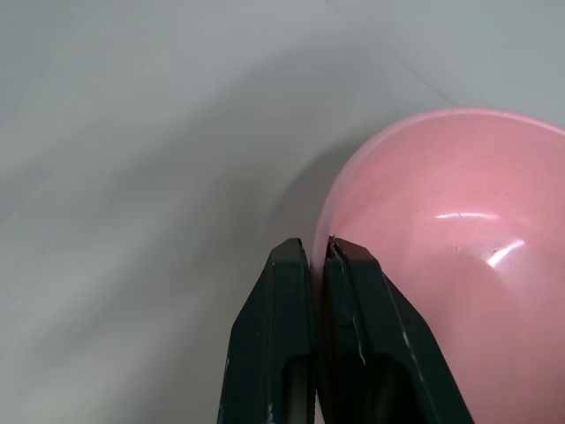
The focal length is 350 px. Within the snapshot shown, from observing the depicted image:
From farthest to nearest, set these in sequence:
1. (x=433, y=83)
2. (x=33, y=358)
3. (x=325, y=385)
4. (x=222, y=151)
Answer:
(x=433, y=83)
(x=222, y=151)
(x=33, y=358)
(x=325, y=385)

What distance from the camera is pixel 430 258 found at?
0.442ft

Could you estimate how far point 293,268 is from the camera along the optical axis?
0.244ft

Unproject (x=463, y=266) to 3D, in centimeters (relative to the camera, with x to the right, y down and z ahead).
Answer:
(7.3, 2.1, 13.6)

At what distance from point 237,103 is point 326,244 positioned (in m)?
0.113

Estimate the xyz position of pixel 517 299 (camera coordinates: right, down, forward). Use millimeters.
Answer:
(95, 35, 136)

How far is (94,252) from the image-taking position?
131mm

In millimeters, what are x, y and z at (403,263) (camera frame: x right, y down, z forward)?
(48, 19, 131)

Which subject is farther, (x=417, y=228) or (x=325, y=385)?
(x=417, y=228)

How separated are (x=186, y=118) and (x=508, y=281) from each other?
0.155 metres

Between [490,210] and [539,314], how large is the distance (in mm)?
44

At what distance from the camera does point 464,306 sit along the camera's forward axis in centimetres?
13.2

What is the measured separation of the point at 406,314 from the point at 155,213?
0.355 feet

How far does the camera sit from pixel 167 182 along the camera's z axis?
0.149 m

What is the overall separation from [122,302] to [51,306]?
0.076 feet

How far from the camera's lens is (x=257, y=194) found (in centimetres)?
15.9

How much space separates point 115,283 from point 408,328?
106mm

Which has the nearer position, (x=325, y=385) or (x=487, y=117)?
(x=325, y=385)

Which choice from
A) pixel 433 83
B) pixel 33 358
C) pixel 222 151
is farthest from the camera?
pixel 433 83

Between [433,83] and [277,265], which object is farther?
[433,83]

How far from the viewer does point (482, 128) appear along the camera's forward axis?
116 millimetres

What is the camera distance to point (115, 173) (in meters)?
0.144

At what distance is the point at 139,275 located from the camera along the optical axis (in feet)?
0.431
